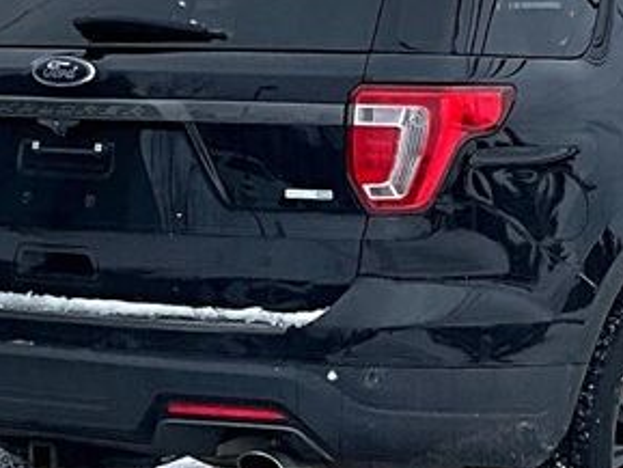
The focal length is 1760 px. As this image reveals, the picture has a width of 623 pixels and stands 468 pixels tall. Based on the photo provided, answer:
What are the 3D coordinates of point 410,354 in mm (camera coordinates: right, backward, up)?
(232, -4122, -282)

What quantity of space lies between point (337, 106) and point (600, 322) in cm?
89

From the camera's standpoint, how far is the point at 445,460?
4.26 m

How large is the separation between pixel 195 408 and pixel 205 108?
2.32ft

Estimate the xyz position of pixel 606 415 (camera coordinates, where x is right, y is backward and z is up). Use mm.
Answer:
(755, -4474, -464)

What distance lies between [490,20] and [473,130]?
33cm

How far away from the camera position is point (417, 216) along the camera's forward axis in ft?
13.4

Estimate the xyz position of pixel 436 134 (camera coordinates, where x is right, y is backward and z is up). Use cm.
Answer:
(29, -411, 23)

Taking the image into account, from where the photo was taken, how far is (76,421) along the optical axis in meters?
4.32

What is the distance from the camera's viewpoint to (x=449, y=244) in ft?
13.5

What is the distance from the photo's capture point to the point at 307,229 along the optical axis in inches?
162

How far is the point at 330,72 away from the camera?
164 inches

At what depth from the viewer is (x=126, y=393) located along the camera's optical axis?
13.9 ft

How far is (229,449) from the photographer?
421 centimetres

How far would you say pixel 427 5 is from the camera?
4235mm

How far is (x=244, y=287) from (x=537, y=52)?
958 millimetres

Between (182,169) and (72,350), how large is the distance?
51 cm

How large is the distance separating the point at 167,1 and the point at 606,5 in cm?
116
